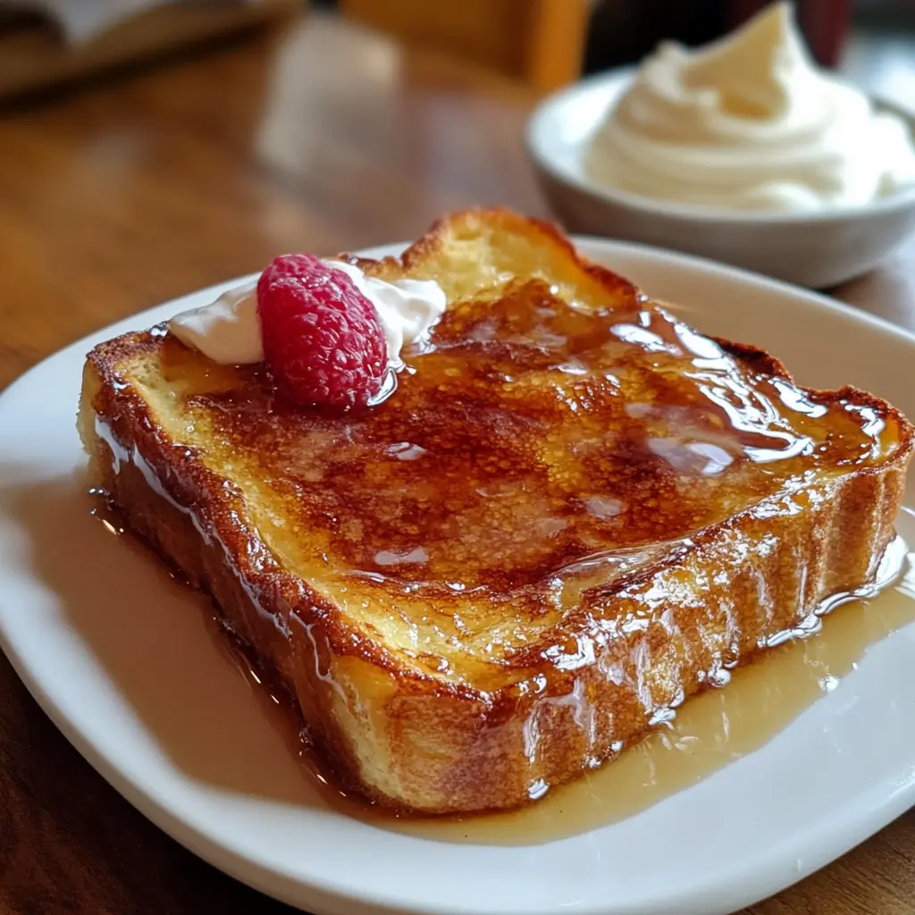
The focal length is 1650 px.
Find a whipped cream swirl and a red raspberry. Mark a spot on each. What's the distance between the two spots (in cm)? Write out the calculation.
Whipped cream swirl: at (242, 318), depth ≈ 26.0 cm
Red raspberry: at (319, 333), depth ≈ 25.2 cm
Offset across the image ≈ 1.3 cm
Depth offset = 26.0 - 25.2 = 0.8 cm
Total distance = √(offset across the image² + depth offset²) = √(1.3² + 0.8²) = 1.5 cm
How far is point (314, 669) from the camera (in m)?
0.213
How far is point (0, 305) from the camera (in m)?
0.334
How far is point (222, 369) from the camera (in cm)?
26.0
